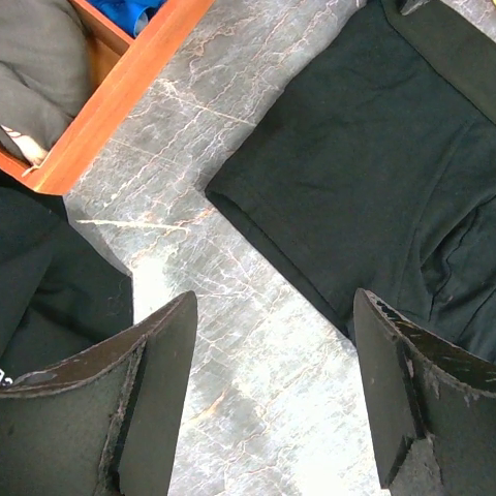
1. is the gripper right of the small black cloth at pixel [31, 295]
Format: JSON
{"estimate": true}
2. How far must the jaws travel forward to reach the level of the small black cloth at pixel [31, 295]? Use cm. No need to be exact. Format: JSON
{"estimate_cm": 4}
